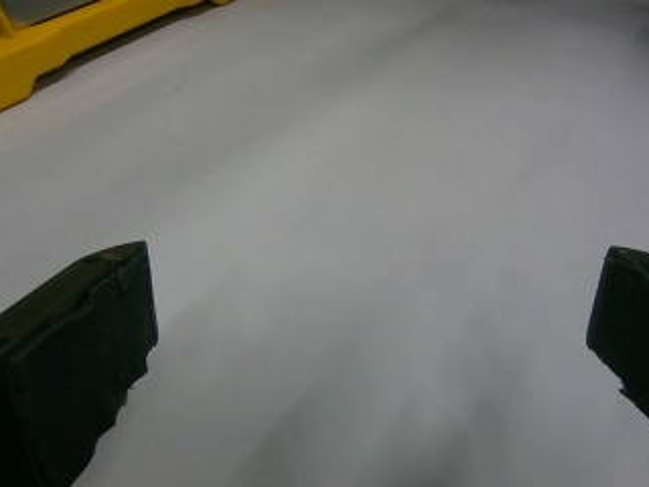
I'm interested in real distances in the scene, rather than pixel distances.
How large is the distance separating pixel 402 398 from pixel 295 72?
0.190 metres

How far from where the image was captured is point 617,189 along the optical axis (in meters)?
0.198

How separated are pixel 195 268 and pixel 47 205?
0.073 metres

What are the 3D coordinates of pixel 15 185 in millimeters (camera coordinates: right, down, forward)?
(-133, -25, 189)

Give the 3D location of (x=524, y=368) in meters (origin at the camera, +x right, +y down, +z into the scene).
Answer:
(0.066, 0.041, 0.144)

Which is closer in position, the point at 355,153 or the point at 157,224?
the point at 157,224

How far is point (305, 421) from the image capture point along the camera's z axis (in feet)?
0.432

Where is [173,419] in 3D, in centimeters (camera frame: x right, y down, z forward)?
(-4.5, 5.2, 13.1)

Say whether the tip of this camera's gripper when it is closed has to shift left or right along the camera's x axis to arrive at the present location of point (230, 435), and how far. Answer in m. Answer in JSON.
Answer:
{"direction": "left", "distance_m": 0.039}

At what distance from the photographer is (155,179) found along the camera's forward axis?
193 mm

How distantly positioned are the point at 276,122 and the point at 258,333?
116 millimetres

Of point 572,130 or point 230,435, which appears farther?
point 572,130

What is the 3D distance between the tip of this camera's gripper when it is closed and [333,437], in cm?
5.2

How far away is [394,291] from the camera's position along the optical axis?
0.161 m

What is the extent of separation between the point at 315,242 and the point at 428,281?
0.046 metres

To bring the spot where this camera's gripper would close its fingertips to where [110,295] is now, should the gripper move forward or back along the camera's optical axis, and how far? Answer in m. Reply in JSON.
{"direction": "back", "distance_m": 0.040}

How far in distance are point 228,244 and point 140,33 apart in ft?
0.600

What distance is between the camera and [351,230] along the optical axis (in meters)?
0.178

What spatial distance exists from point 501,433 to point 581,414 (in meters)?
0.027

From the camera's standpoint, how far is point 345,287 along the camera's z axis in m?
0.162

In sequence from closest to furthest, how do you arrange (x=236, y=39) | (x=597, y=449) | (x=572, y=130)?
(x=597, y=449) → (x=572, y=130) → (x=236, y=39)

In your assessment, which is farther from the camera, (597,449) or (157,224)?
(157,224)

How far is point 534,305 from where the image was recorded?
159 mm

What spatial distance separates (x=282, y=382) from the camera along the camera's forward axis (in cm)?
13.9

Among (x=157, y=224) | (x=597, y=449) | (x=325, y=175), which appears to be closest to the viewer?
(x=597, y=449)

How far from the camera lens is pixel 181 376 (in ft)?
0.457

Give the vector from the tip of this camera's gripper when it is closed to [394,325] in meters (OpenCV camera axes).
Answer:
(0.013, 0.021, 0.039)
